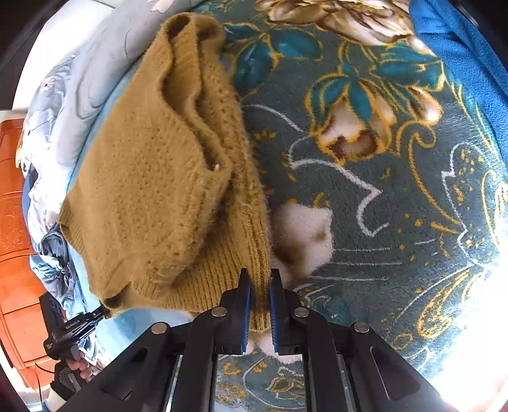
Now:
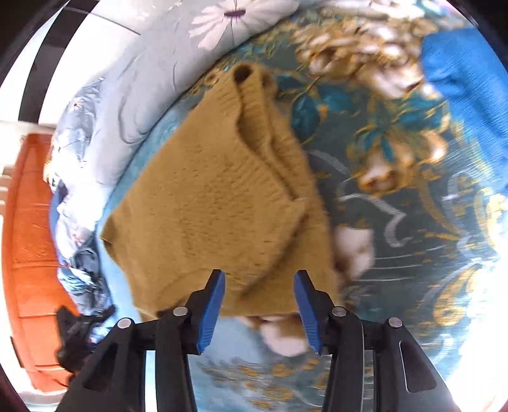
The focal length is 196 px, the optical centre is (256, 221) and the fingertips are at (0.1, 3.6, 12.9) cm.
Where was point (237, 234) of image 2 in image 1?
[160, 214]
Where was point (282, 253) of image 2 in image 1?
[199, 240]
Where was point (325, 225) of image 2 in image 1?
[261, 203]
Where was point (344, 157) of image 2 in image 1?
[298, 110]
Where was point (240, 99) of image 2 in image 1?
[171, 53]
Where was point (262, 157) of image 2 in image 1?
[182, 116]
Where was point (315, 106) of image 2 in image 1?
[266, 54]
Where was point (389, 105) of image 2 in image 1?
[367, 52]
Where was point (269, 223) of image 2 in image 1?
[184, 200]
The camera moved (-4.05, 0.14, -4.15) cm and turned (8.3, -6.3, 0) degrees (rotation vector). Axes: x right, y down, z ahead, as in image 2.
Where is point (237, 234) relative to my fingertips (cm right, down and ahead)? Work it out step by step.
Match in image 1: (160, 214)
Lens distortion: too large to triangulate
Depth by eye ≈ 18.6 cm
Right of the camera = (x - centre x) × depth / focal length = (237 - 256) × 18.6 / 196 = -1.8 cm
Down from the camera = (y - centre y) × depth / focal length = (234 - 221) × 18.6 / 196 = 1.2 cm
From the fingertips = (right, down, depth) - fingertips = (-1.8, 1.2, 18.6) - (0.1, 3.6, 12.9) = (-1.9, -2.4, 5.7) cm
If I closed now, would that point be between the fingertips? no
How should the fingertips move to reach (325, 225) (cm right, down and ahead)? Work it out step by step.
Match in image 1: (261, 203)
Lens distortion: too large to triangulate
Depth by eye ≈ 15.7 cm
Right of the camera ≈ 5.8 cm
Down from the camera ≈ 0.4 cm
From the fingertips = (right, down, depth) - fingertips = (5.8, 0.4, 15.7) - (0.1, 3.6, 12.9) = (5.7, -3.2, 2.8) cm
If I closed now, would that point be between the fingertips? no
